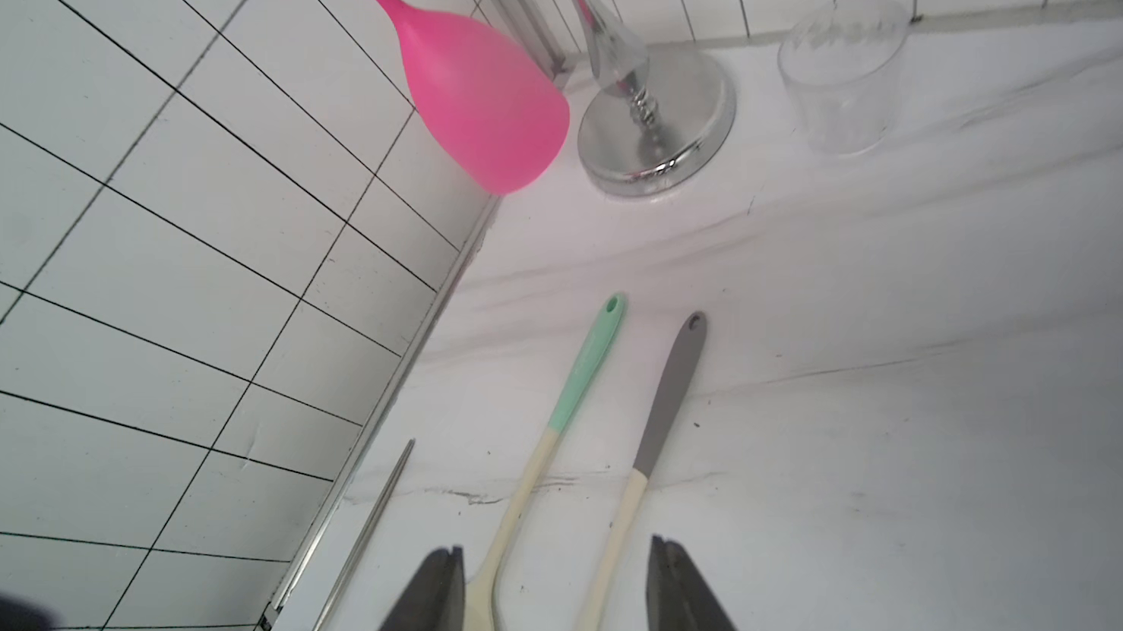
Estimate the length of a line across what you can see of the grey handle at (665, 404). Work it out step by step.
Real size ≈ 11.7 cm
Opposite edges: (641, 471), (701, 311)
Size in pixels = √((701 − 641)² + (471 − 311)²) = 171 px
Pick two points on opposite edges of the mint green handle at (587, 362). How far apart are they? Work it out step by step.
Real size ≈ 11.6 cm
Opposite edges: (555, 430), (621, 293)
Size in pixels = √((621 − 555)² + (430 − 293)²) = 152 px
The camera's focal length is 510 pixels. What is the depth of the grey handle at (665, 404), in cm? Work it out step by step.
Distance from the camera = focal length × real size / size in pixels = 510 × 11.7 / 171 = 34.9 cm
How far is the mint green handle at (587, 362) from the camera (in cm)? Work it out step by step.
Distance from the camera = focal length × real size / size in pixels = 510 × 11.6 / 152 = 38.9 cm
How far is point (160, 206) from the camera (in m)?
0.40
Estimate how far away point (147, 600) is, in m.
0.44
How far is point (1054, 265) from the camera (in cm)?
28.4
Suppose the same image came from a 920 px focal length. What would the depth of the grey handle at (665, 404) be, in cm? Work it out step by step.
Distance from the camera = focal length × real size / size in pixels = 920 × 11.7 / 171 = 62.9 cm
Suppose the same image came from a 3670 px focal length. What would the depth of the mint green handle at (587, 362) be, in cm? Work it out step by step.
Distance from the camera = focal length × real size / size in pixels = 3670 × 11.6 / 152 = 280.1 cm
